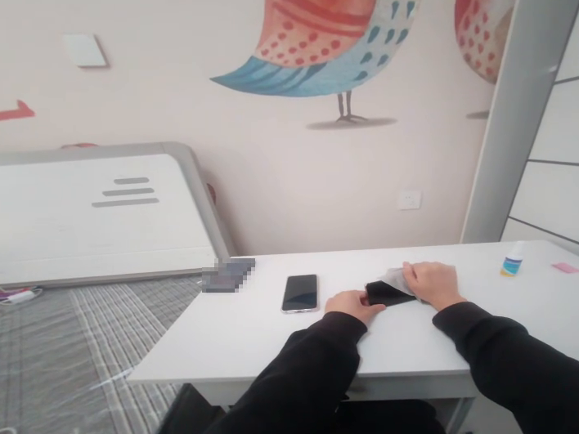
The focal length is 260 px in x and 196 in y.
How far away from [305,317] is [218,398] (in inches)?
8.59

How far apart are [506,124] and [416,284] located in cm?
79.7

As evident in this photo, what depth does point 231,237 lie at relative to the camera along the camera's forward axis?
3.578ft

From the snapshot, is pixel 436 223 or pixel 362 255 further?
pixel 436 223

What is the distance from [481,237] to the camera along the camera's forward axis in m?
0.937

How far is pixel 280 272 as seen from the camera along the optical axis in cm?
63.3

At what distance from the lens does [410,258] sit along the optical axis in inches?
21.75

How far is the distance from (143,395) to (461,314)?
644 mm

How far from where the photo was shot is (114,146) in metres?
1.007

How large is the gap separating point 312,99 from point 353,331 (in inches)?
35.24

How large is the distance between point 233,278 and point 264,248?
47.9 centimetres

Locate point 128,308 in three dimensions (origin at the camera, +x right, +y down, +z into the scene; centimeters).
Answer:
(-50.6, 39.3, 86.8)

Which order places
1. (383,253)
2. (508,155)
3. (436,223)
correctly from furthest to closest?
1. (436,223)
2. (508,155)
3. (383,253)

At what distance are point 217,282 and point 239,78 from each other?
0.783m

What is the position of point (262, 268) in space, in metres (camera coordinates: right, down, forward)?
(-0.069, 0.181, 0.682)

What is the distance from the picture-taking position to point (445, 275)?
0.415 metres

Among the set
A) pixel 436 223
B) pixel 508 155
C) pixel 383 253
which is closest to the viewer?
pixel 383 253

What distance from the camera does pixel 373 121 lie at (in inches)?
36.03

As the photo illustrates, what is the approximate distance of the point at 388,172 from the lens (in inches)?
38.46

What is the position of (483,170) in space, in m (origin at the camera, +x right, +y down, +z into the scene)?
(0.701, -0.225, 0.885)

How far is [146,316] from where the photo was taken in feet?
2.647
